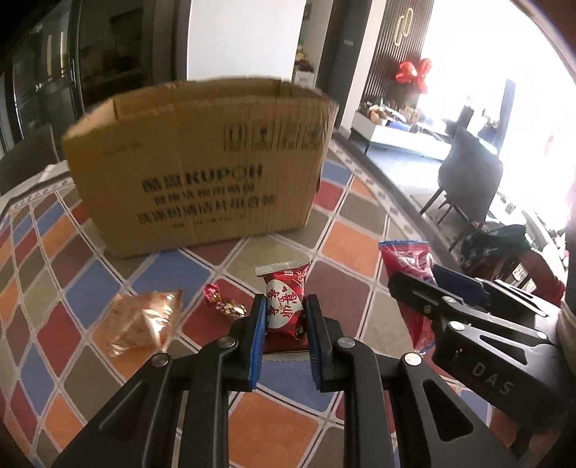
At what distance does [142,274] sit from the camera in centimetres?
19.7

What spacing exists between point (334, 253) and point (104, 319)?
263 mm

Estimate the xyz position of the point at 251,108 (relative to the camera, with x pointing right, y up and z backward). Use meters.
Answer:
(-0.024, 0.096, -0.133)

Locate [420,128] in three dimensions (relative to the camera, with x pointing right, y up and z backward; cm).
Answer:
(172.5, 148.2, -215.0)

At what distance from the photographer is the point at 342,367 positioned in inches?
2.71

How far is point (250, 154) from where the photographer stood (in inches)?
6.39

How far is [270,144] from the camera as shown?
0.530ft

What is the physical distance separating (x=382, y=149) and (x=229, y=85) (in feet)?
8.445

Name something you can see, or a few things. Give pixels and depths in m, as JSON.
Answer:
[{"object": "desk", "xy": [360, 241], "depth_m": 0.268}, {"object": "open brown cardboard box", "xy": [205, 179], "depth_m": 0.167}, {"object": "gold packet", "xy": [142, 322], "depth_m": 0.133}, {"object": "small red candy packet", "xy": [284, 306], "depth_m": 0.111}, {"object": "small twisted red-and-gold sweet", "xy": [223, 300], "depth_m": 0.182}]

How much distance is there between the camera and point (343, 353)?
0.072 metres

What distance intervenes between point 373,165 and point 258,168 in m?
0.327

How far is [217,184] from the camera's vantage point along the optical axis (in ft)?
0.572

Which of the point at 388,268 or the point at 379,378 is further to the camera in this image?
the point at 388,268

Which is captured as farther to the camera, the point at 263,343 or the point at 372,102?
the point at 372,102

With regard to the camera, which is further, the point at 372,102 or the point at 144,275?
the point at 372,102

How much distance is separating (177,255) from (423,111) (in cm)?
315.8

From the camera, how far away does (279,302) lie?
0.368ft

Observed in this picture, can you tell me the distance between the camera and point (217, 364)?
6.5cm
